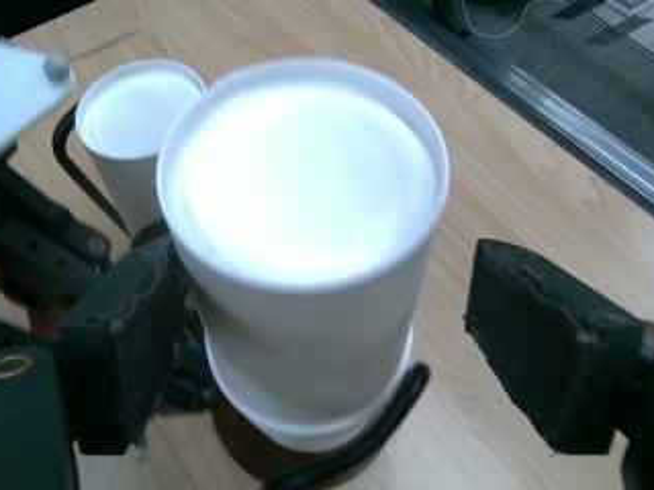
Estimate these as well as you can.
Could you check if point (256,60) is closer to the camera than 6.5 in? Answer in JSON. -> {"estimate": false}
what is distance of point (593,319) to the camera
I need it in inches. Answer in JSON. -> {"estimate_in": 2.8}
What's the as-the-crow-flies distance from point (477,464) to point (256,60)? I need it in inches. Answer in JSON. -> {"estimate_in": 14.1}
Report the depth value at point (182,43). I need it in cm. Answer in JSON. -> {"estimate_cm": 41.3}
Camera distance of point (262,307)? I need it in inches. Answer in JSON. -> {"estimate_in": 3.7}
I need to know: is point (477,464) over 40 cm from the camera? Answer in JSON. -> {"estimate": false}
